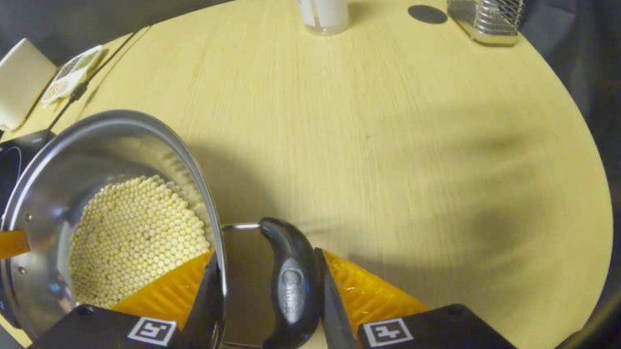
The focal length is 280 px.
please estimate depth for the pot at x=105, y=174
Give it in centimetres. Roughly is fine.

22

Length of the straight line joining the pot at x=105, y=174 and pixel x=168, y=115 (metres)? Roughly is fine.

0.11

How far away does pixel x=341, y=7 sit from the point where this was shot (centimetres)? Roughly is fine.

26

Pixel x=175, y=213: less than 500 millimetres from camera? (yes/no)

yes

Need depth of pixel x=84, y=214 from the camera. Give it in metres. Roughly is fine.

0.22

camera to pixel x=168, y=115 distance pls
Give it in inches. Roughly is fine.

11

